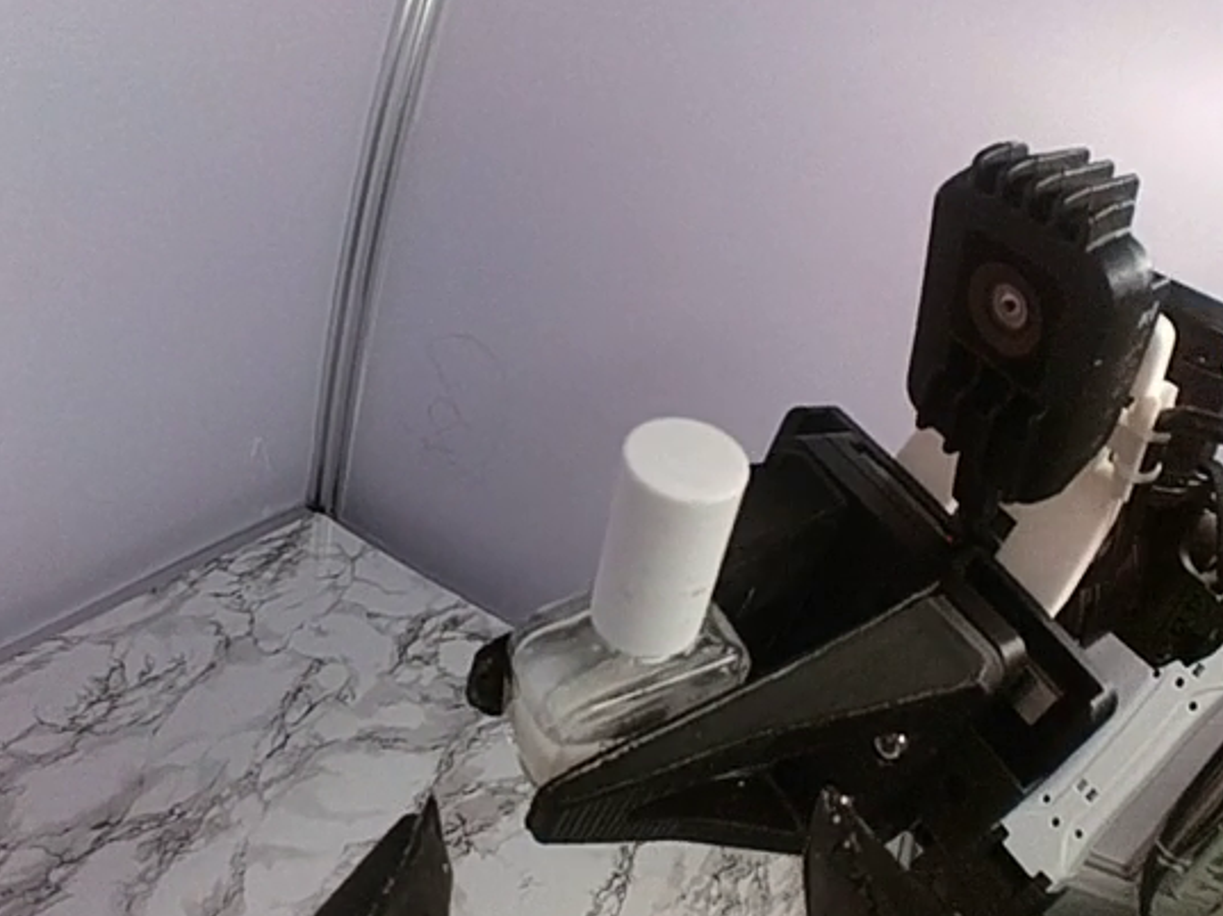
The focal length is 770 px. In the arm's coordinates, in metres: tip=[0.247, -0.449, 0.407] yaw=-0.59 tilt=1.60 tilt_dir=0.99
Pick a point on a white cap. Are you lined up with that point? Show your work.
White cap: pixel (684, 470)
Going straight down, the gripper lands: below the picture
Gap right in the picture: about -0.007 m
Gap up in the picture: about 0.017 m
Picture right, in the arm's axes = (cos(yaw), sin(yaw)) = (cos(-0.59), sin(-0.59)) = (0.831, -0.556)
Picture up, in the arm's axes = (-sin(yaw), cos(yaw)) = (0.556, 0.831)
Move = gap right * picture right + gap up * picture up = -0.007 * (0.831, -0.556) + 0.017 * (0.556, 0.831) = (0.004, 0.018) m
Target = tip + move = (0.247, -0.449) + (0.004, 0.018) = (0.251, -0.431) m
Distance to move = sqrt(0.004^2 + 0.018^2) = 0.018 m
Lined up (within 0.02 m)? 0.018 < 0.02, so yes
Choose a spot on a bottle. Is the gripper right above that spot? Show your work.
Bottle: pixel (613, 661)
Going straight down, the gripper lands: below the picture
Gap right in the picture: about -0.006 m
Gap up in the picture: about 0.023 m
Picture right, in the arm's axes = (cos(yaw), sin(yaw)) = (cos(-0.59), sin(-0.59)) = (0.831, -0.556)
Picture up, in the arm's axes = (-sin(yaw), cos(yaw)) = (0.556, 0.831)
Move = gap right * picture right + gap up * picture up = -0.006 * (0.831, -0.556) + 0.023 * (0.556, 0.831) = (0.008, 0.022) m
Target = tip + move = (0.247, -0.449) + (0.008, 0.022) = (0.255, -0.427) m
Distance to move = sqrt(0.008^2 + 0.022^2) = 0.023 m
Lined up (within 0.02 m)? 0.023 >= 0.02, so no
